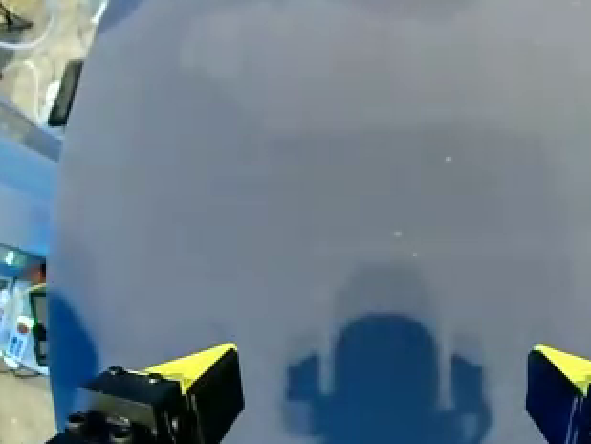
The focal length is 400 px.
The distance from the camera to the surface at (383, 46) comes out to 290 mm.
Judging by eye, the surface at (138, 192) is 313 mm from the camera.
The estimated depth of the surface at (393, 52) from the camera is 287 mm.
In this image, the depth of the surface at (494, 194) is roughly 248 mm.
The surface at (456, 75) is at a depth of 271 mm.
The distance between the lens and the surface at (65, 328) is 308 mm.
